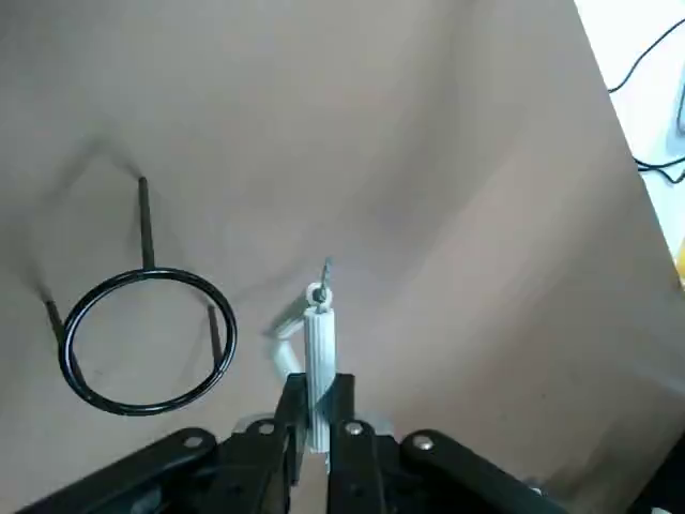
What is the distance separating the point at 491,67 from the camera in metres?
0.402

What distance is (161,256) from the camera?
0.316 meters

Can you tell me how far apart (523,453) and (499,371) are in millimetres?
209

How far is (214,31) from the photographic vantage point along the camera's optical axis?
0.935 ft

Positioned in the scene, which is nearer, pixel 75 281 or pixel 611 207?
pixel 75 281

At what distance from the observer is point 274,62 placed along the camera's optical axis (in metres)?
0.310

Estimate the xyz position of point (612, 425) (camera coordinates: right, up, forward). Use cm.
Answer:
(51.8, -31.4, 79.5)

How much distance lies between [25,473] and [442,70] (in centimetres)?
48.2

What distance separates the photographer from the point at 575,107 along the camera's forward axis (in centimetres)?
47.3

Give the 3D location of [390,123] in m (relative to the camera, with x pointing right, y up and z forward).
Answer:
(0.041, 0.124, 0.370)

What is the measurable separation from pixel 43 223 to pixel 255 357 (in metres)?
0.196

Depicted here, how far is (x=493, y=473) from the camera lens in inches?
3.60

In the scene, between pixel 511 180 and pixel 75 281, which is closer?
pixel 75 281

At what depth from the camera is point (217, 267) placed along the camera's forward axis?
1.111 feet

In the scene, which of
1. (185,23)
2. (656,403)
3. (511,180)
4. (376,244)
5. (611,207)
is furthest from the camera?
(656,403)

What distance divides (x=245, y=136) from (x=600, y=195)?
0.477 m

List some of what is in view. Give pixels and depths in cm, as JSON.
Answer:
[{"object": "tripod", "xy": [150, 408], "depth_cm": 22.0}]

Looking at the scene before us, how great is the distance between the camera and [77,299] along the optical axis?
298 mm
